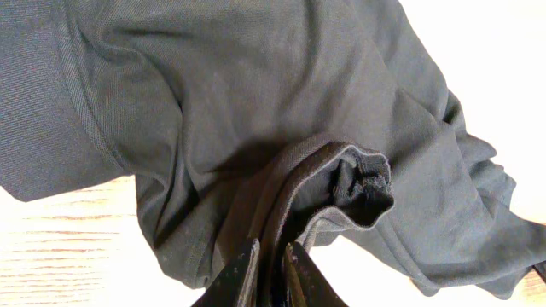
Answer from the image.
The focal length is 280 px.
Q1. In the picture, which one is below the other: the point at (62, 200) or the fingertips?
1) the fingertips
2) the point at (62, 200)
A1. 1

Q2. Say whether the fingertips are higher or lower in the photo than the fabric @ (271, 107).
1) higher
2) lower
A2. 2

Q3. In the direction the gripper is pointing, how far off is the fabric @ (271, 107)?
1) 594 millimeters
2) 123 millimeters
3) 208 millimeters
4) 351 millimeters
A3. 2

